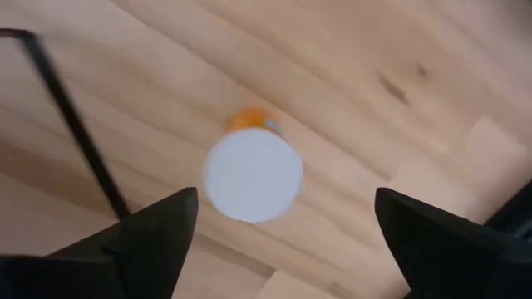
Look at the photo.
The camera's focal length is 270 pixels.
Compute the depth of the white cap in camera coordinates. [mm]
119
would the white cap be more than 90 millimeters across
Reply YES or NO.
NO
